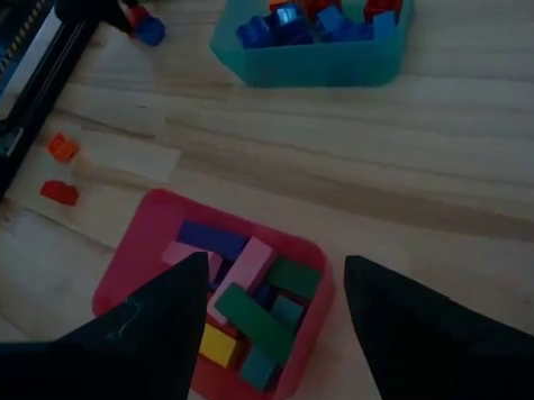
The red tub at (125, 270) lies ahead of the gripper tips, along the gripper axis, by 0.198 metres.
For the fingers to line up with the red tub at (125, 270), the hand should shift 0.123 metres to the left.
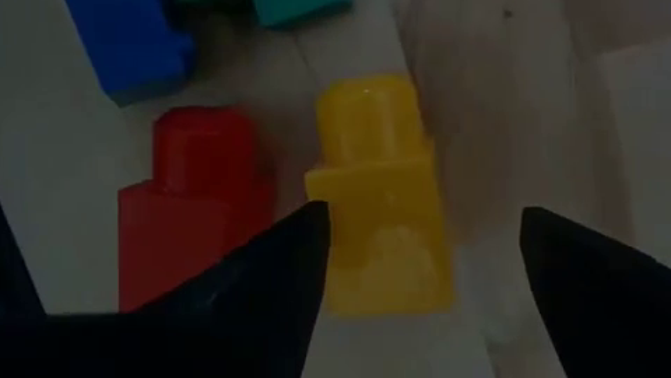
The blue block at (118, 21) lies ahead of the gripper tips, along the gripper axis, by 0.012 metres.
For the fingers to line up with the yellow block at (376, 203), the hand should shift 0.013 metres to the left.
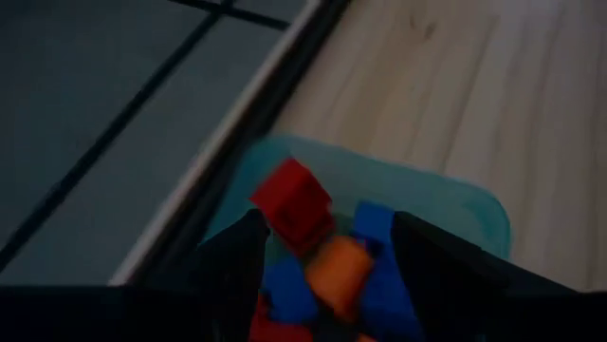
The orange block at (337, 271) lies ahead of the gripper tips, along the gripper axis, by 0.032 metres.
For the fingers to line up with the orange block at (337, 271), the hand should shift 0.006 metres to the right.
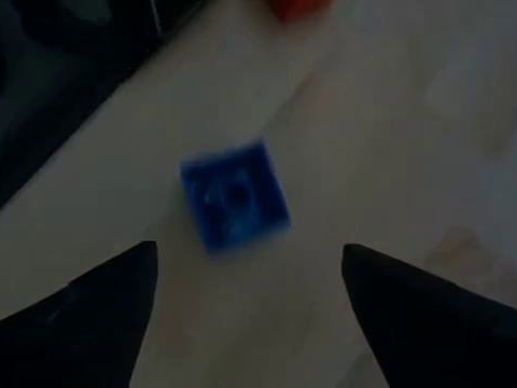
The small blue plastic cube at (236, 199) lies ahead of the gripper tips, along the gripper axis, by 0.021 metres.
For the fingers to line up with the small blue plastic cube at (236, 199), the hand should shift 0.005 metres to the left.
